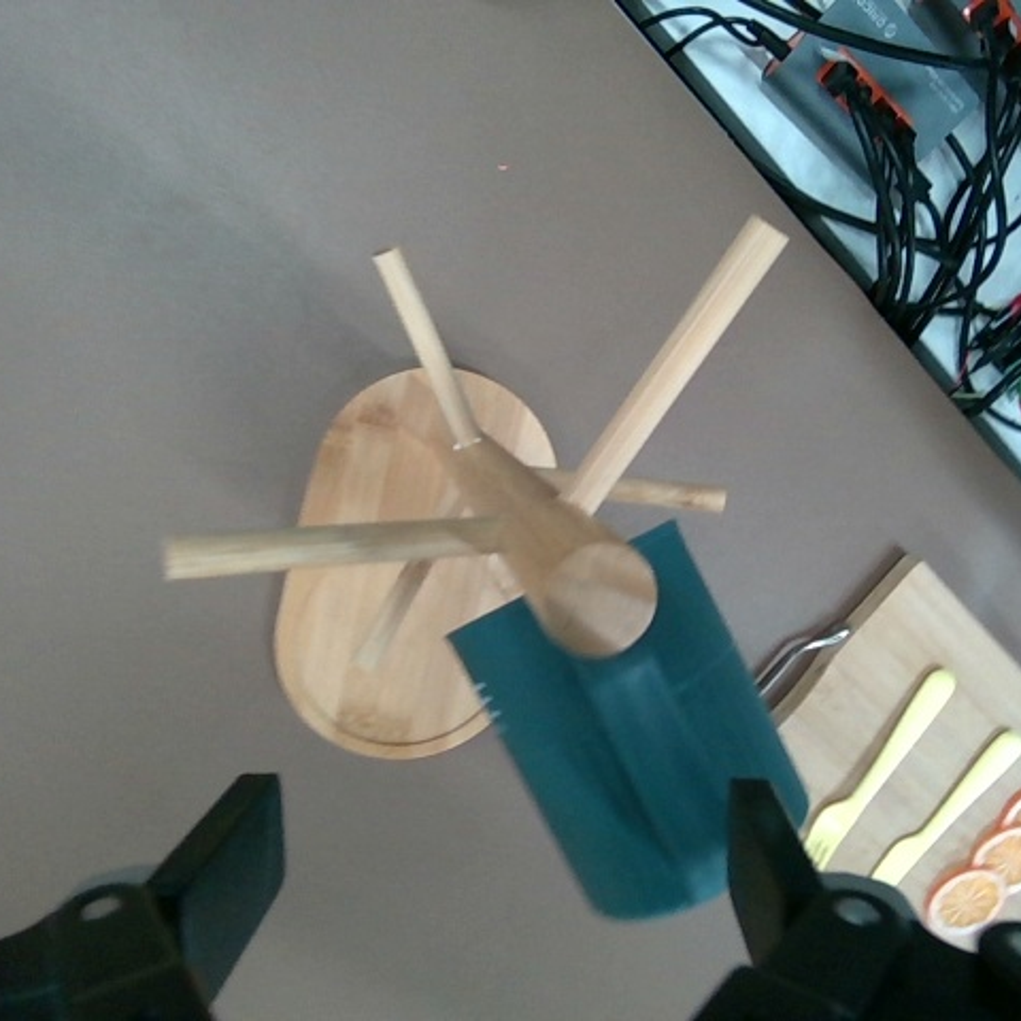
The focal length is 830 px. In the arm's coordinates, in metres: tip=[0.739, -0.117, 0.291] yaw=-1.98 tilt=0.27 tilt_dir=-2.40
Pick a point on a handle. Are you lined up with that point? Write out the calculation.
Handle: pixel (934, 692)
Where the gripper would land: (403, 534)
Offset right in the image ≈ 0.326 m
Offset up in the image ≈ -0.121 m
Image right, in the arm's axes = (cos(yaw), sin(yaw)) = (cos(-1.98), sin(-1.98)) = (-0.398, -0.917)
Image up, in the arm's axes = (-sin(yaw), cos(yaw)) = (0.917, -0.398)
Move = offset right * image right + offset up * image up = 0.326 * (-0.398, -0.917) + (-0.121) * (0.917, -0.398) = (-0.241, -0.251) m
New position = tip + move = (0.739, -0.117) + (-0.241, -0.251) = (0.498, -0.368) m
Length of the move = sqrt((-0.241)^2 + (-0.251)^2) = 0.348 m
Lined up (within 0.02 m)? 0.348 >= 0.02, so no
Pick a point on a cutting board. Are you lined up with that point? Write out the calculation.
Cutting board: pixel (911, 628)
Where the gripper would land: (403, 534)
Offset right in the image ≈ 0.310 m
Offset up in the image ≈ -0.078 m
Image right, in the arm's axes = (cos(yaw), sin(yaw)) = (cos(-1.98), sin(-1.98)) = (-0.398, -0.917)
Image up, in the arm's axes = (-sin(yaw), cos(yaw)) = (0.917, -0.398)
Move = offset right * image right + offset up * image up = 0.310 * (-0.398, -0.917) + (-0.078) * (0.917, -0.398) = (-0.195, -0.253) m
New position = tip + move = (0.739, -0.117) + (-0.195, -0.253) = (0.544, -0.370) m
Length of the move = sqrt((-0.195)^2 + (-0.253)^2) = 0.319 m
Lined up (within 0.02 m)? 0.319 >= 0.02, so no
